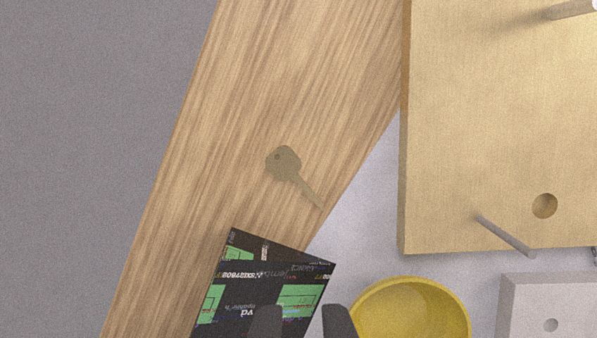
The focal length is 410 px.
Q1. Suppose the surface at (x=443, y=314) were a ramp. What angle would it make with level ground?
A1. 53 degrees

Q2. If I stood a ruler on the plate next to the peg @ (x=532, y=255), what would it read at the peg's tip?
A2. 0.06m

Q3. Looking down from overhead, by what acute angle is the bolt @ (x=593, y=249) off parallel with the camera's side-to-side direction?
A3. 67 degrees

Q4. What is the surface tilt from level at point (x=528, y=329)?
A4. 0 degrees

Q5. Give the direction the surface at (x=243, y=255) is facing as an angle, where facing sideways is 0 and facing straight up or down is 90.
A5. 1 degree

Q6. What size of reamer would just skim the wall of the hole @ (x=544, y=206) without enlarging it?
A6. 0.02m

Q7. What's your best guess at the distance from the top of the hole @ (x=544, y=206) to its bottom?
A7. 0.01m

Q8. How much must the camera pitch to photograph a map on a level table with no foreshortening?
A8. 13 degrees

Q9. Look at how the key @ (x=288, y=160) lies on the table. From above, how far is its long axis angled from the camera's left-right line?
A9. 50 degrees

